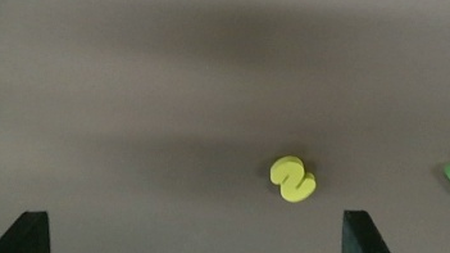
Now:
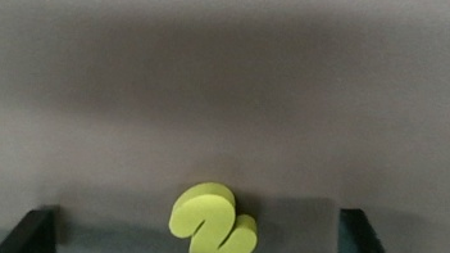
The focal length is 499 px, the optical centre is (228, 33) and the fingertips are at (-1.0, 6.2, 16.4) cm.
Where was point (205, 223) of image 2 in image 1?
[288, 177]
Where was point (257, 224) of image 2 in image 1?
[314, 177]
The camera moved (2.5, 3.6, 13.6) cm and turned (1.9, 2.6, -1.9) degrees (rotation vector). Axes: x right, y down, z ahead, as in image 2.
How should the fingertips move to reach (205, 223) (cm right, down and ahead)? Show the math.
Match in image 1: (288, 177)
Lens distortion: small
Without the rotation = (288, 177) rotated by (-1.9, -2.6, 1.9) degrees = (261, 196)
Parallax in x = 261 − 205 = 56 px
Pixels from centre = 261 − 228 = 33 px
Depth = (focal length × move right − pixels from centre × move ahead) ÷ parallax = (499 × 2.5 − 33 × 13.6) ÷ 56 = (1247.5 − 448.8) ÷ 56 = 798.7 ÷ 56 = 14.3 cm
Right of the camera = (x − centre x) × depth ÷ focal length = (205 − 228) × 14.3 ÷ 499 = -0.7 cm
Down from the camera = (y − centre y) × depth ÷ focal length = (223 − 33) × 14.3 ÷ 499 = 5.4 cm
From the fingertips = (right, down, depth) − fingertips = (-0.7, 5.4, 14.3) − (-1.0, 6.2, 16.4) = (0.3, -0.8, -2.1) cm
Between the fingers? yes
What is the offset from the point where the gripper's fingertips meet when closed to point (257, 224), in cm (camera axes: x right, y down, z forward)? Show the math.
Match in image 1: (314, 177)
Lens distortion: small
Without the rotation = (314, 177) rotated by (-1.9, -2.6, 1.9) degrees = (287, 197)
Parallax in x = 287 − 257 = 30 px
Pixels from centre = 287 − 228 = 59 px
Depth = (focal length × move right − pixels from centre × move ahead) ÷ parallax = (499 × 2.5 − 59 × 13.6) ÷ 30 = (1247.5 − 802.4) ÷ 30 = 445.1 ÷ 30 = 14.8 cm
Right of the camera = (x − centre x) × depth ÷ focal length = (257 − 228) × 14.8 ÷ 499 = 0.9 cm
Down from the camera = (y − centre y) × depth ÷ focal length = (224 − 33) × 14.8 ÷ 499 = 5.7 cm
From the fingertips = (right, down, depth) − fingertips = (0.9, 5.7, 14.8) − (-1.0, 6.2, 16.4) = (1.9, -0.5, -1.6) cm
Between the fingers? yes
